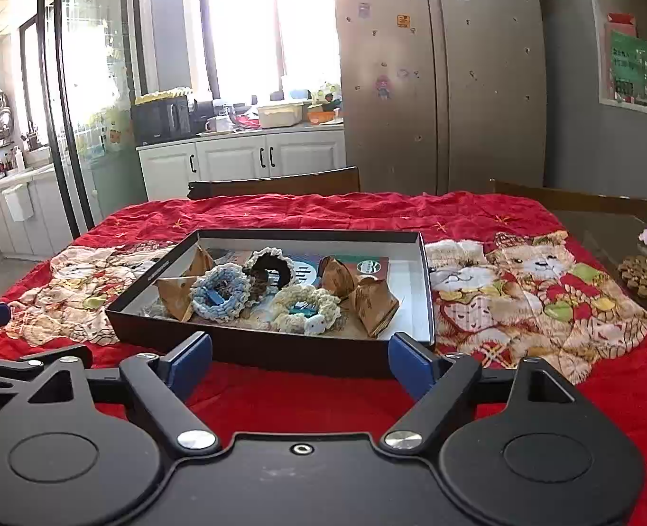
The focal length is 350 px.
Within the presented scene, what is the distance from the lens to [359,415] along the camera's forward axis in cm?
24.5

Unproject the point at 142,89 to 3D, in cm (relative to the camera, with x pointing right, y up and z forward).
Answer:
(-126.9, 122.6, 204.2)

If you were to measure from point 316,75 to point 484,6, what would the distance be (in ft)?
3.926

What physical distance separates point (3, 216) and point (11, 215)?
14.92 inches

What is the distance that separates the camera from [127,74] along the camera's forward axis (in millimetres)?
1891

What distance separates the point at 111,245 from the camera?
1.850 ft

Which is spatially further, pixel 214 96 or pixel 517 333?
pixel 214 96

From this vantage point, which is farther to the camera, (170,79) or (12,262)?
(12,262)

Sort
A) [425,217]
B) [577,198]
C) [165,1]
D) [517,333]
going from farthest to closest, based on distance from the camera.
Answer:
[165,1], [577,198], [425,217], [517,333]

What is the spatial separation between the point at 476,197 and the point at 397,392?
1.642 ft

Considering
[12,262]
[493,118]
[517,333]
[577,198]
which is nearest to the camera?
[517,333]

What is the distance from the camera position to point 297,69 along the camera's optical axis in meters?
2.018

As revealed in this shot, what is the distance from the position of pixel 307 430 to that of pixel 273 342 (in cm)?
7.7

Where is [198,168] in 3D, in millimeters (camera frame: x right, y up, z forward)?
(-739, 561, 1951)

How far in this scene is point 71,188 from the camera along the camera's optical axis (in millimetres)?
1601

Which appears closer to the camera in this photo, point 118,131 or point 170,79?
point 118,131

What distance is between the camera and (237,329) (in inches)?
11.05

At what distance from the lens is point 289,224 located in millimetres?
573

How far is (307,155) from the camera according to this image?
71.82 inches

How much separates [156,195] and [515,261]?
2183mm

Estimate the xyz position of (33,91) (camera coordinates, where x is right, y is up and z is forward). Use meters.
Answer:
(-2.893, 1.718, 2.326)

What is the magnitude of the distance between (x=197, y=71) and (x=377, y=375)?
2.418 m

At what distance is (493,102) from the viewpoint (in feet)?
4.039
